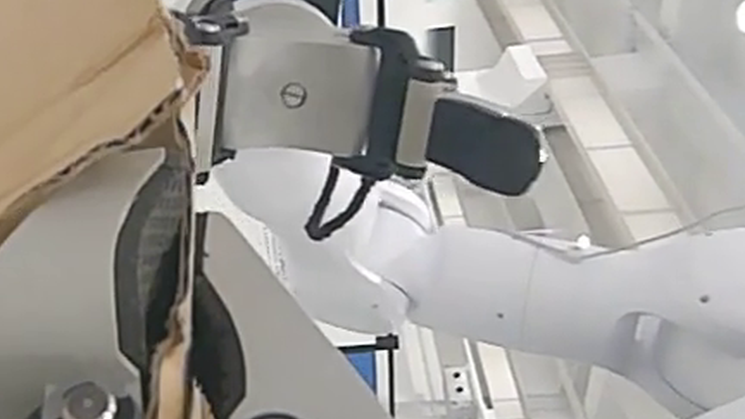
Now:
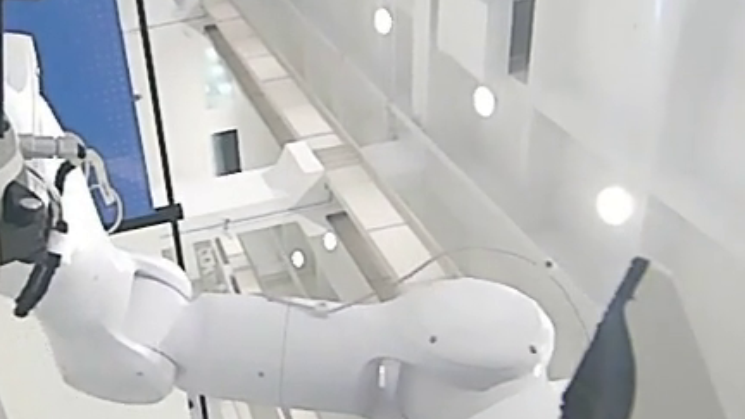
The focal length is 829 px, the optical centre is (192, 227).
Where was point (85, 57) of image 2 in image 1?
out of view
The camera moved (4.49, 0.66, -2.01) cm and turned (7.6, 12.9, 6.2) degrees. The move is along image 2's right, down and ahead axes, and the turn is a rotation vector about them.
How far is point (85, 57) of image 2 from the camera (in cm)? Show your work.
Match in image 1: out of view, so can't triangulate
Depth ≈ 318.4 cm
